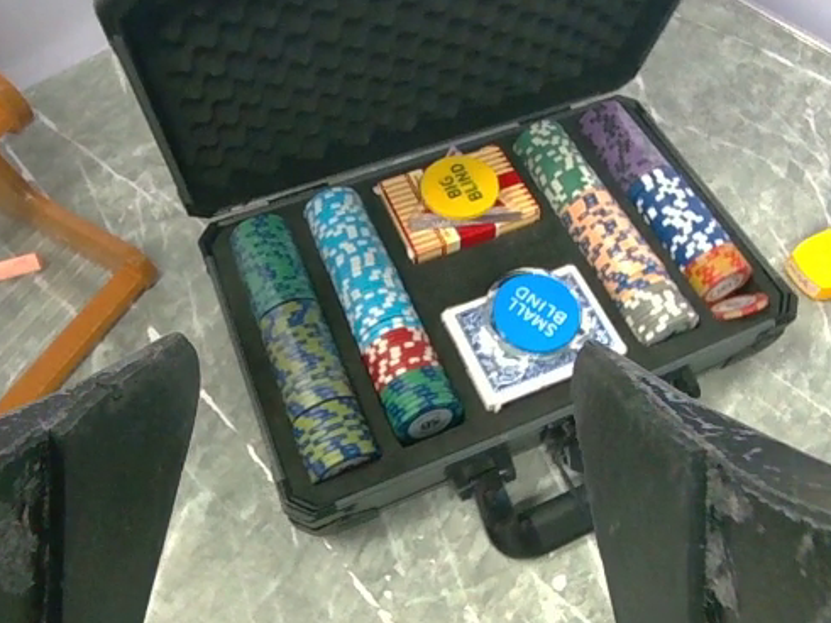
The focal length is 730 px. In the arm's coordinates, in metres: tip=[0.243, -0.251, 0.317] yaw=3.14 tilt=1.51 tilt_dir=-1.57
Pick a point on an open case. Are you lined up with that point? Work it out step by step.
Open case: pixel (408, 41)
Where the gripper would land if lowered straight down: (389, 621)
Gap right in the image ≈ 0.004 m
Gap up in the image ≈ 0.261 m
Image right, in the arm's axes = (cos(yaw), sin(yaw)) = (cos(3.14), sin(3.14)) = (-1.000, 0.002)
Image up, in the arm's axes = (-sin(yaw), cos(yaw)) = (-0.002, -1.000)
Move = gap right · image right + gap up · image up = 0.004 · (-1.000, 0.002) + 0.261 · (-0.002, -1.000) = (-0.005, -0.261) m
Goal = tip + move = (0.243, -0.251) + (-0.005, -0.261) = (0.238, -0.512) m
Length of the move = √((-0.005)² + (-0.261)²) = 0.261 m
Lined up (within 0.02 m)? 0.261 ≥ 0.02, so no
